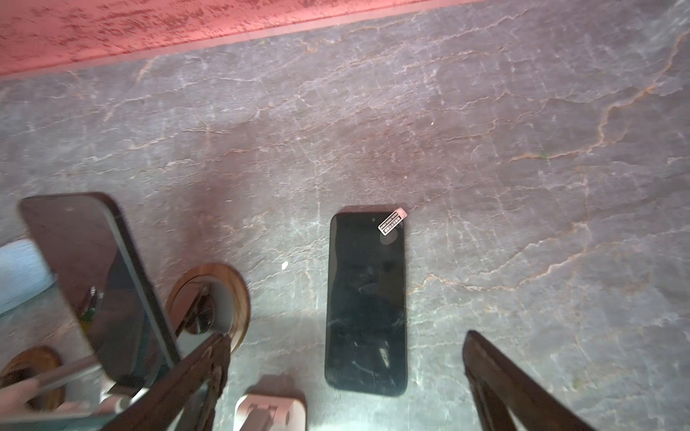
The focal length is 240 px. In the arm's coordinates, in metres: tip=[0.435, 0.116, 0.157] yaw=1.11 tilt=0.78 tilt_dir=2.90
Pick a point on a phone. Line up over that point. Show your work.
Phone: at (365, 319)
Going straight down, the gripper lands at: (369, 312)
Offset right in the image ≈ -0.004 m
Offset up in the image ≈ -0.005 m
Image right, in the arm's axes = (cos(yaw), sin(yaw)) = (cos(1.11), sin(1.11)) = (0.445, 0.896)
Image up, in the arm's axes = (-sin(yaw), cos(yaw)) = (-0.896, 0.445)
Move = offset right · image right + offset up · image up = -0.004 · (0.445, 0.896) + (-0.005) · (-0.896, 0.445) = (0.003, -0.006) m
Target = tip + move = (0.435, 0.116) + (0.003, -0.006) = (0.438, 0.110) m
Distance to move = √(0.003² + (-0.006)²) = 0.007 m
Already lined up (within 0.02 m)? 0.007 < 0.02, so yes
